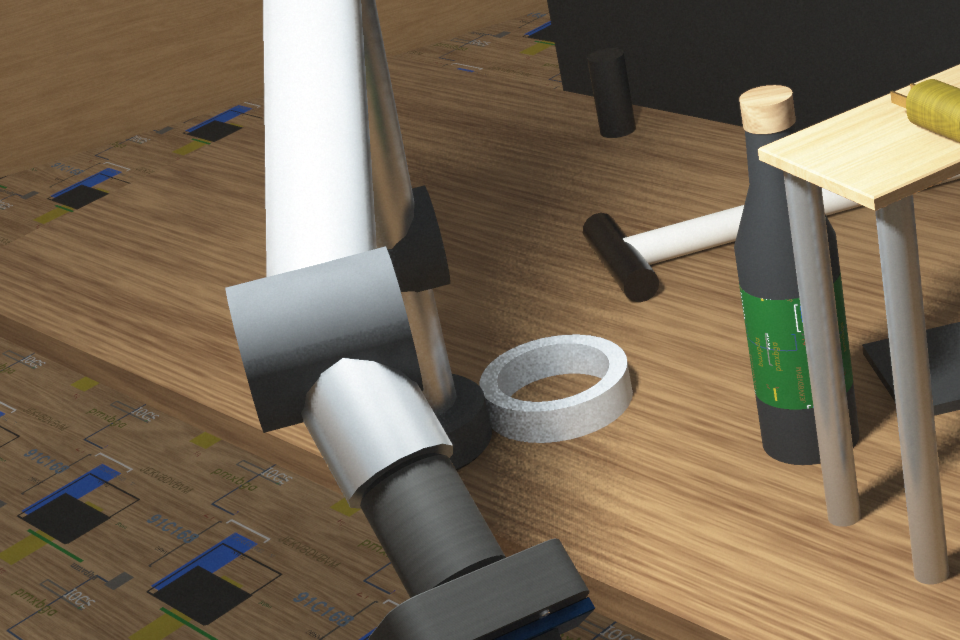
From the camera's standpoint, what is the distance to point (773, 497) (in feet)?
3.825

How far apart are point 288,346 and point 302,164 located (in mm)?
108

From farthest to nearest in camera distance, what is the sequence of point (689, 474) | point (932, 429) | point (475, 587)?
point (689, 474) → point (932, 429) → point (475, 587)

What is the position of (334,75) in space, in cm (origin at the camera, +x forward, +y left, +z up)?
(91.8, 6.8, 11.5)

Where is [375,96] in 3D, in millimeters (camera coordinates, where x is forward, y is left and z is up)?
(1118, 60, 128)

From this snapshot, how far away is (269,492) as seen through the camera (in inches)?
113.14

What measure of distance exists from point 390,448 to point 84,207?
3.464ft

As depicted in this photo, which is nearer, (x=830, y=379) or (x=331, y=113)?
(x=331, y=113)

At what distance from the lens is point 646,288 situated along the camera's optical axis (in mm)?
1413

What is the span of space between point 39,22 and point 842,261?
305.3 cm

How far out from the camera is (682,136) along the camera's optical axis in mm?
1670

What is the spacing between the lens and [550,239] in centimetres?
153.9

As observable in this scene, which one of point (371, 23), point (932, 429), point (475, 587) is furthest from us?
point (371, 23)

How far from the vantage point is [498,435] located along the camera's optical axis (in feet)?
4.232

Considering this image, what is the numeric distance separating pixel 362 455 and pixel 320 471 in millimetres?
532

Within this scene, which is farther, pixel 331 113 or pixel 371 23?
pixel 371 23

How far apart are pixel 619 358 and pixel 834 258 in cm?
20.6

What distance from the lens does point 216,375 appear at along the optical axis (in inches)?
56.79

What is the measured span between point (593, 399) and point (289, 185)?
43.6cm

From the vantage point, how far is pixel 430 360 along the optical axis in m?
1.240

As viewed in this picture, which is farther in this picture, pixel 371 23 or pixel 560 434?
pixel 560 434

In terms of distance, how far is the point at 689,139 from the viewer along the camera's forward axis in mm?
1661

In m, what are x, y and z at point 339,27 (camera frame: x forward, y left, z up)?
(0.944, 0.068, 0.141)
